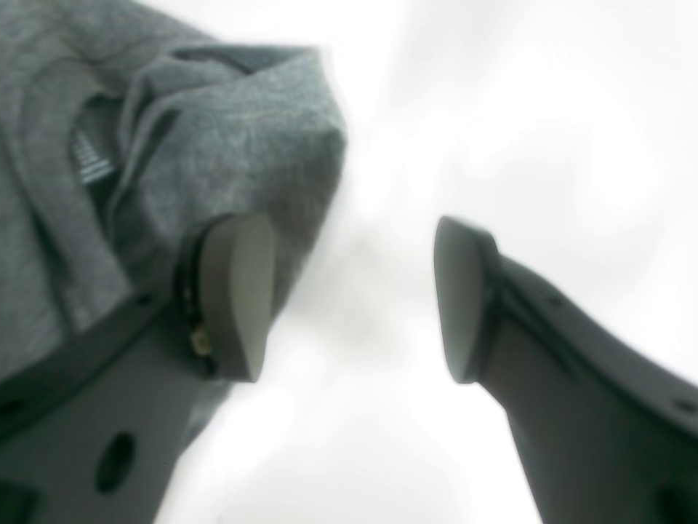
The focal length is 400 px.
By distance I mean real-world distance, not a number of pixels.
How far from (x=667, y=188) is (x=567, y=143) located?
52mm

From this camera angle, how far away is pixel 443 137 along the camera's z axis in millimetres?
179

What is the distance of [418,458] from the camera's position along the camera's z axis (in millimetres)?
186

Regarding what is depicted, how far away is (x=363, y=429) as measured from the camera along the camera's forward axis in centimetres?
18.4

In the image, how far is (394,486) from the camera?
18.6cm

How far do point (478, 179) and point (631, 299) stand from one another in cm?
9.0

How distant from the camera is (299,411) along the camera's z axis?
18.1 cm

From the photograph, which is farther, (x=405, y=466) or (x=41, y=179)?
(x=405, y=466)

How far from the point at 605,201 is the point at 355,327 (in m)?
0.129

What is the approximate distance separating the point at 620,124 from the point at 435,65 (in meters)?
0.090

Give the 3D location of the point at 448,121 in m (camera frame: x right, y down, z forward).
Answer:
(0.045, -0.063, 0.179)

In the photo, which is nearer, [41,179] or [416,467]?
[41,179]

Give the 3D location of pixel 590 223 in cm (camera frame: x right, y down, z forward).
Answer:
(11.1, -1.8, 18.2)

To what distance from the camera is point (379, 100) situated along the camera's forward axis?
17.7 centimetres

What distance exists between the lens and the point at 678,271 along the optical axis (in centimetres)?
18.3

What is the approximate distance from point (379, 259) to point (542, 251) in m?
0.074

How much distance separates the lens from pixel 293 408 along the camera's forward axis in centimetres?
18.1

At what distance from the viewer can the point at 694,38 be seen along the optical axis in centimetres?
18.3

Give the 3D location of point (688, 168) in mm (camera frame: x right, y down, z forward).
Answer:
(158, -44, 183)

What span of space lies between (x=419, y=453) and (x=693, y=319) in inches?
5.59
